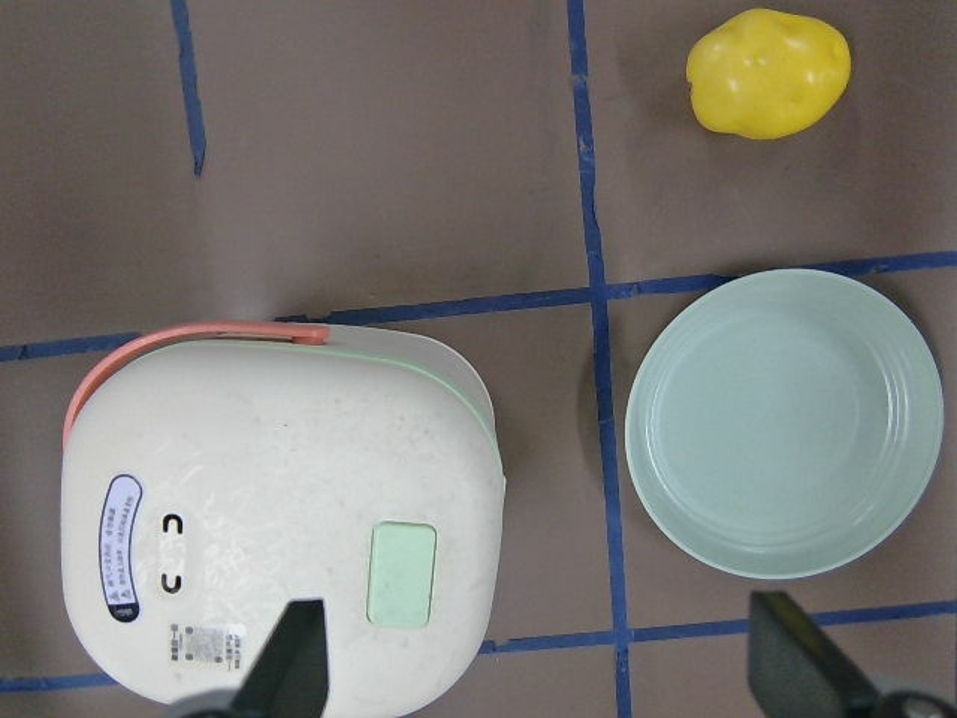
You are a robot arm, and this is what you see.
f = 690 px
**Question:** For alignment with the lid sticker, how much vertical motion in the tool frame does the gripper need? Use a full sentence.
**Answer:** The gripper-frame vertical offset from the gripper line to the lid sticker comes out to 7.5 centimetres down.

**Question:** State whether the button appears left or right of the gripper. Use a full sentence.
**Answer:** The button lies to the gripper's left.

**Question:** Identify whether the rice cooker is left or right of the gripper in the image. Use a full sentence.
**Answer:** To reach the rice cooker, the hand has to go left.

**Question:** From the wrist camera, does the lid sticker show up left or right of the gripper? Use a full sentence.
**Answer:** Compared with the jaws, the lid sticker is off to the left.

